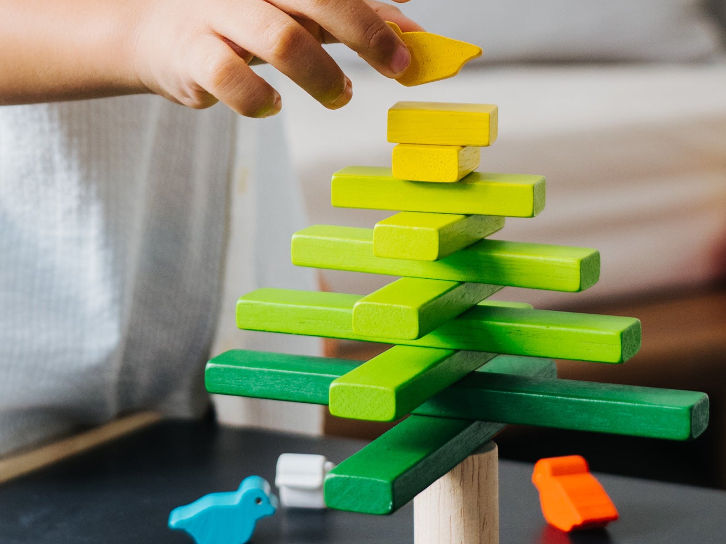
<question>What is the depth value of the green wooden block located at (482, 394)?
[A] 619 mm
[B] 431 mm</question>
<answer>A</answer>
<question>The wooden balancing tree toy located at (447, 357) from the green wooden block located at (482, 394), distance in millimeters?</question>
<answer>17 mm</answer>
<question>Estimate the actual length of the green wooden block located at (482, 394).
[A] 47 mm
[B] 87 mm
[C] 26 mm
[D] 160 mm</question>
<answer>D</answer>
